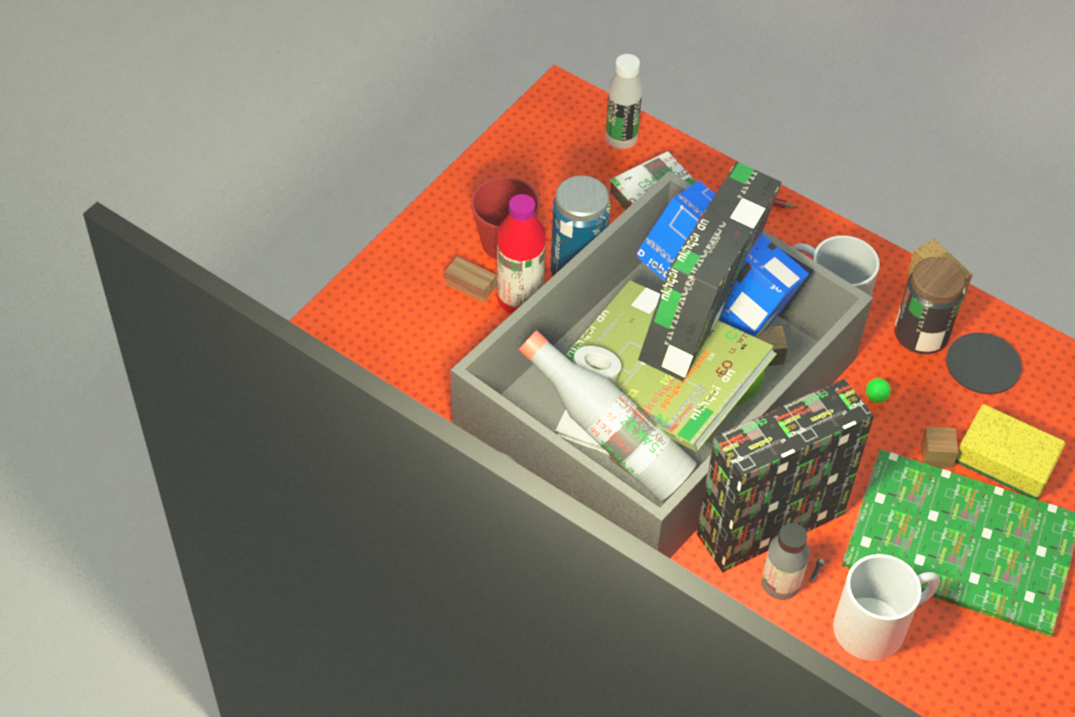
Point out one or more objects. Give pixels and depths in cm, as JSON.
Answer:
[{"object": "cube", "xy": [939, 447], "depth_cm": 208.7}, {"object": "book", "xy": [967, 540], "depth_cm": 204.2}]

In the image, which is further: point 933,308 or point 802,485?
point 933,308

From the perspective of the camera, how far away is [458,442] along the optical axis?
162.2 cm

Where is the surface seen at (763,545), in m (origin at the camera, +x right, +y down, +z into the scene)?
(0.252, 0.208, 2.020)

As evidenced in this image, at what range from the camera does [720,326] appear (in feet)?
6.800

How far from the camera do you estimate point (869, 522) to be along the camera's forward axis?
6.734 ft

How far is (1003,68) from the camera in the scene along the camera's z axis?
142.44 inches

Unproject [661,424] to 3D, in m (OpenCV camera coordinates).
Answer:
(0.138, 0.073, 2.016)

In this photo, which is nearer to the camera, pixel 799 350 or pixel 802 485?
pixel 802 485

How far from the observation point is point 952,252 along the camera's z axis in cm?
333.1

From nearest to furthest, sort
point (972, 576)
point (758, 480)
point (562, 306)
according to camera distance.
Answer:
point (758, 480)
point (972, 576)
point (562, 306)

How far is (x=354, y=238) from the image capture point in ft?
10.891

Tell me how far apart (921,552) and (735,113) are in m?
1.651

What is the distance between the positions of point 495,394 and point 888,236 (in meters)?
1.530

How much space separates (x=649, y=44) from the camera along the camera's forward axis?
143.19 inches

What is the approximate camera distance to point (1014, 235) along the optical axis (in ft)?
11.018

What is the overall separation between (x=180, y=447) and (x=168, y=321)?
25.6cm

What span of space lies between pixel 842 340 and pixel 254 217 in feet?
5.040
